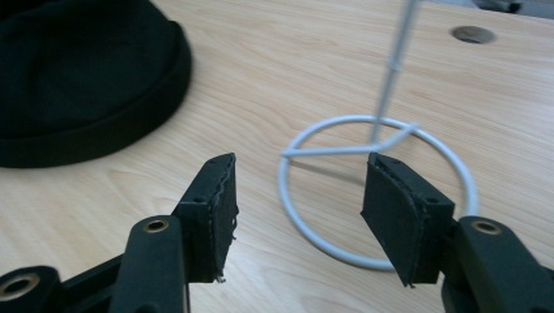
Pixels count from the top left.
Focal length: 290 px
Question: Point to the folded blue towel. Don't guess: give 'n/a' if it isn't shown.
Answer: n/a

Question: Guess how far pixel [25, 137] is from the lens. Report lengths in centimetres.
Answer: 22.3 cm.

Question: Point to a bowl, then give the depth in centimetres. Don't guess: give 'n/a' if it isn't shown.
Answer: n/a

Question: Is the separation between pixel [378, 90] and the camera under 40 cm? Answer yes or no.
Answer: yes

